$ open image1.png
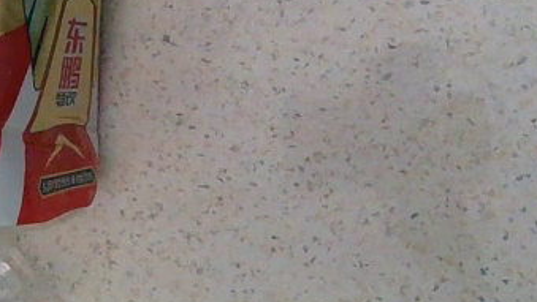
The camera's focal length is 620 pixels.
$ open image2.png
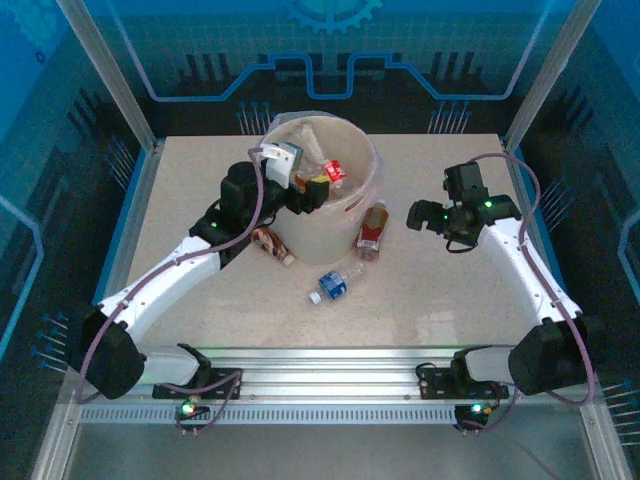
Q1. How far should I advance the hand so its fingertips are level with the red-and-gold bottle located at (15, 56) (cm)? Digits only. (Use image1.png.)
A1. 13.6

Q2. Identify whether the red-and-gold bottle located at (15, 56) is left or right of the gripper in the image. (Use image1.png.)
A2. left

